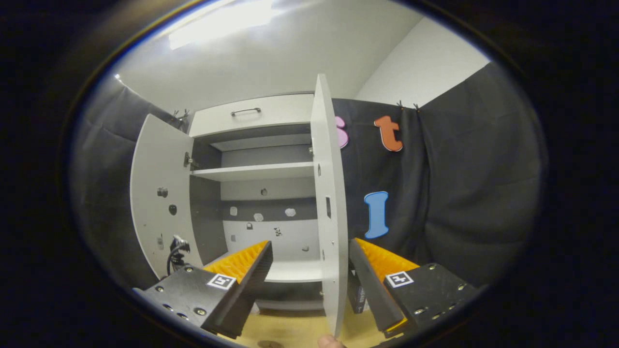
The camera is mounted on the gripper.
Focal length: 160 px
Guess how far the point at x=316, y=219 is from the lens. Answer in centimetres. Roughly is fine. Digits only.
76
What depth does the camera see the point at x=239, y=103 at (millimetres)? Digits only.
527
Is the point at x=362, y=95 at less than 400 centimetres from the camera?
Yes
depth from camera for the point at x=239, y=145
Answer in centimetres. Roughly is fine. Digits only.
70
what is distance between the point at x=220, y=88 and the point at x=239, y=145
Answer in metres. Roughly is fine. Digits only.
1.62
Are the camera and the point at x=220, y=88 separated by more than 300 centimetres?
No
